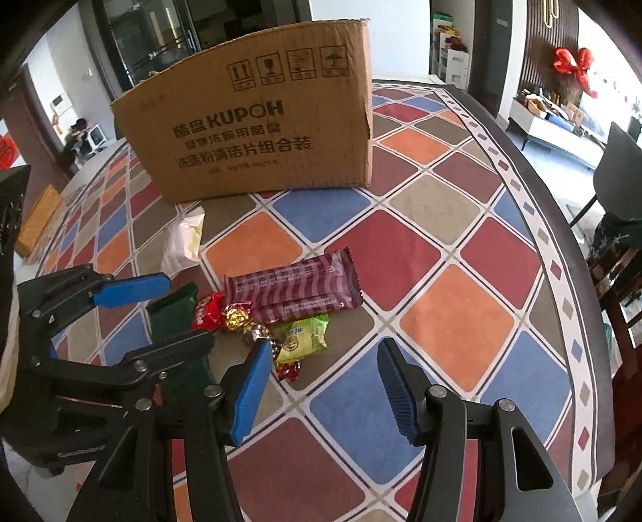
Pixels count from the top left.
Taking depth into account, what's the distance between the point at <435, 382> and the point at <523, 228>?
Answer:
16.8 centimeters
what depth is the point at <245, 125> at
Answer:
15.8 centimeters
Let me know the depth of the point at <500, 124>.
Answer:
166.8 centimeters
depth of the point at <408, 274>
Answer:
16.7 centimeters
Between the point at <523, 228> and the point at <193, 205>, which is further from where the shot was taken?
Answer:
The point at <193, 205>
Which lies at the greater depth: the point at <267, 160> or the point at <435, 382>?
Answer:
The point at <267, 160>
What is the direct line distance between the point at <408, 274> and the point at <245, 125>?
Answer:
16.6 centimeters
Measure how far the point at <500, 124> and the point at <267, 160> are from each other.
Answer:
276.0 centimeters
